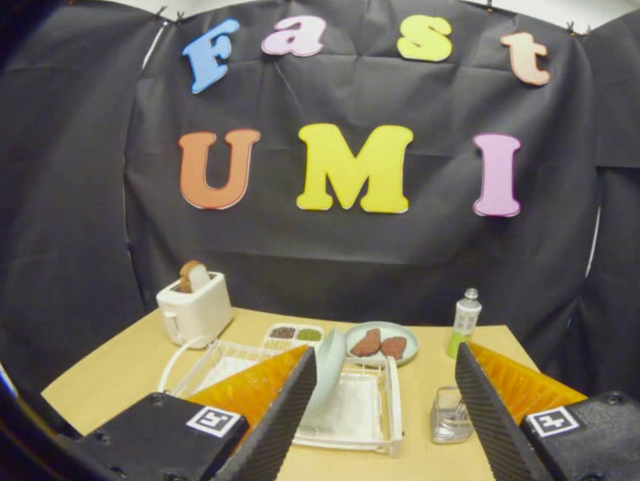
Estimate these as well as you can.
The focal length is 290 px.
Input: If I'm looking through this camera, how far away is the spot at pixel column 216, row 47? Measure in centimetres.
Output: That's 79.1 centimetres.
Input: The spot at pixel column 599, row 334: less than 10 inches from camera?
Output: no
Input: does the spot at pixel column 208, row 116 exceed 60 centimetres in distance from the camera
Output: yes
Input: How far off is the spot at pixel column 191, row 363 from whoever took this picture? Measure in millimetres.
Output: Its depth is about 595 millimetres.
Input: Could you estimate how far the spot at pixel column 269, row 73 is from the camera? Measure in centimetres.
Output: Estimated at 79.8 centimetres.
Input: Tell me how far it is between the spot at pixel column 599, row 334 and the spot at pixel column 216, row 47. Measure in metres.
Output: Roughly 1.836 metres.
